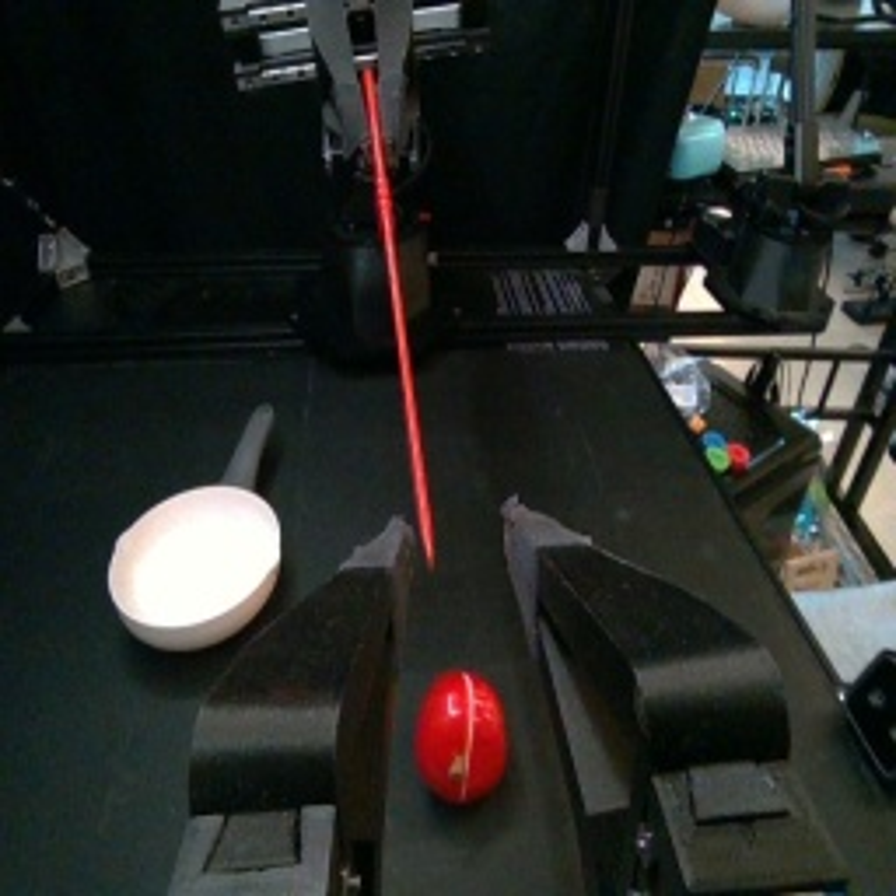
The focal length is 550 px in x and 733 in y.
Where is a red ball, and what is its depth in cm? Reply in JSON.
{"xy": [460, 733], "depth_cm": 29.6}
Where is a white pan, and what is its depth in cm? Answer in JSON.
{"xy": [197, 561], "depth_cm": 42.2}
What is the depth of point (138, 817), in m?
0.309
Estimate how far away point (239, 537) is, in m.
0.427
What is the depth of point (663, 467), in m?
0.519
